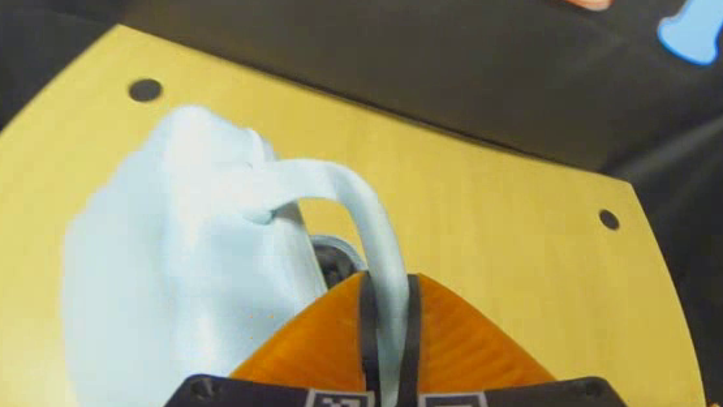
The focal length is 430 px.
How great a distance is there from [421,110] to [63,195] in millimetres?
553

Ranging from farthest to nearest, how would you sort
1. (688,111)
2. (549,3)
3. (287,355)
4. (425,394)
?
(688,111)
(549,3)
(287,355)
(425,394)

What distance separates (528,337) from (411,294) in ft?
1.48

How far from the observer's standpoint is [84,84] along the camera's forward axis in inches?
20.03

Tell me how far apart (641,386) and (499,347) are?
61.4cm

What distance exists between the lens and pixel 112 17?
570mm

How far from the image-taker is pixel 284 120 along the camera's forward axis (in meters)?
0.62

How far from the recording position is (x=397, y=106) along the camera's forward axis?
0.66 m

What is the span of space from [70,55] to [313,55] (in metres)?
0.50

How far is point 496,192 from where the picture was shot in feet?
2.18

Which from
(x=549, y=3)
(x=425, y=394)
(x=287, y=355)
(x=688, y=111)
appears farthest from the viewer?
(x=688, y=111)

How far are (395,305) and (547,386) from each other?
0.211 feet

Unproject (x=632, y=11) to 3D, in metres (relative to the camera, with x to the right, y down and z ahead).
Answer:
(0.418, -0.310, 0.474)

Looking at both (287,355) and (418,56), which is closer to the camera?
(287,355)

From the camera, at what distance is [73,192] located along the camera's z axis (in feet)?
1.38

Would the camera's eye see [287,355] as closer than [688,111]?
Yes

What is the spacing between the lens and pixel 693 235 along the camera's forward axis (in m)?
0.77

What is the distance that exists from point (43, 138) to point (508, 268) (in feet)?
2.20

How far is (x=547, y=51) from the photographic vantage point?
0.55 m

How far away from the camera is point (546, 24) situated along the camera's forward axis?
0.51 meters

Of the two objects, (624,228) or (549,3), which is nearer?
(549,3)

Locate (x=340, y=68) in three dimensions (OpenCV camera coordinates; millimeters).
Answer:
(-35, -236, 617)

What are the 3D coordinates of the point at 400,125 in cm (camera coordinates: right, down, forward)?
(6.6, -14.9, 69.6)
